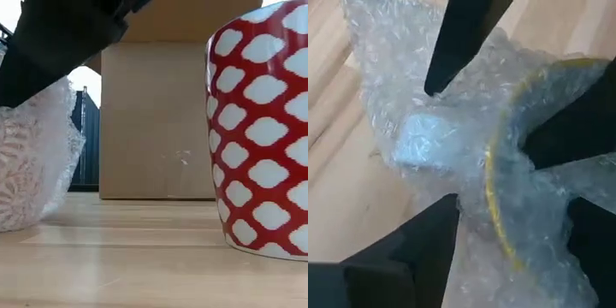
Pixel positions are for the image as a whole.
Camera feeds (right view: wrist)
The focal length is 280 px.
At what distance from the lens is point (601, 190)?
0.369ft

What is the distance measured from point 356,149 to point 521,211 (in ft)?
0.307

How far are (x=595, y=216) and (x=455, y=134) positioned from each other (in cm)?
6.5

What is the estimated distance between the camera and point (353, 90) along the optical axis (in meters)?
0.153

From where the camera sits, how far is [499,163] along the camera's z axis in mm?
105

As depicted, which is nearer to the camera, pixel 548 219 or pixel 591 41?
pixel 548 219

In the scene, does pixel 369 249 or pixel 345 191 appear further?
pixel 345 191

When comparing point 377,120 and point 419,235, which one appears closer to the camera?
point 419,235

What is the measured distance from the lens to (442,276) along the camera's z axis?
3.22 inches

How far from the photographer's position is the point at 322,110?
0.486 feet

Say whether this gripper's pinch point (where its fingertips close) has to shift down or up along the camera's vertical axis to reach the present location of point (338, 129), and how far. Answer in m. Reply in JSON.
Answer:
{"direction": "up", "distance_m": 0.032}

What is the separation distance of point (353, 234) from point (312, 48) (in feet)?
0.328

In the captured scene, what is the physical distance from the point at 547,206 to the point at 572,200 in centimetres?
1.3

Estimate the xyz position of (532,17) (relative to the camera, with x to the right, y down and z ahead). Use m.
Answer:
(0.046, -0.089, 0.178)

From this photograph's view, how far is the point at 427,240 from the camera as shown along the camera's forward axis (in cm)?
6.8

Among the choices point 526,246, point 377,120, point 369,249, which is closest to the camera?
point 369,249

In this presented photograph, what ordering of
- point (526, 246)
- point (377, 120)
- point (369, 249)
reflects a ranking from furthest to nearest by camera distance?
point (377, 120)
point (526, 246)
point (369, 249)

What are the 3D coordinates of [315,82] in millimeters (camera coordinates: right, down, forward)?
(-76, -37, 149)

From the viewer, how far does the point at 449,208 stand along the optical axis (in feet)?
0.294

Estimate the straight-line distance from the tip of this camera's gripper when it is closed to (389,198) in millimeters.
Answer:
70

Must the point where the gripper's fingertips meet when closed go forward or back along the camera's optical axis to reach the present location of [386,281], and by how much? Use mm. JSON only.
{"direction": "back", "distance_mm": 64}

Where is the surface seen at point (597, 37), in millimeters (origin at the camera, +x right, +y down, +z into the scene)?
(93, -79, 183)

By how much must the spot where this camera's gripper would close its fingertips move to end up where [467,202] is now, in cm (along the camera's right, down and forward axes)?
(-1.5, 0.2, 1.1)

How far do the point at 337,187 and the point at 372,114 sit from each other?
4.1 centimetres

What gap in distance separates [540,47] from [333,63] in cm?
12.4

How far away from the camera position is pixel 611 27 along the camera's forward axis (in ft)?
0.609

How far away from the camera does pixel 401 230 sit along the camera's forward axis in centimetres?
7.3
